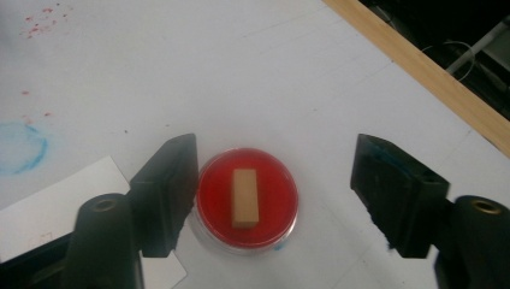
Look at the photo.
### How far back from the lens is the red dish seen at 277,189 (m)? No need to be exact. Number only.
0.20

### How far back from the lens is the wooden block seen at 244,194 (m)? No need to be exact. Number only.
0.17

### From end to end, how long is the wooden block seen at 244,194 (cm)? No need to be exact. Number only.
4

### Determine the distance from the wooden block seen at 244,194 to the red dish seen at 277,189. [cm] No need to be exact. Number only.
4

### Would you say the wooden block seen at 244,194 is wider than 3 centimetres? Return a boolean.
false

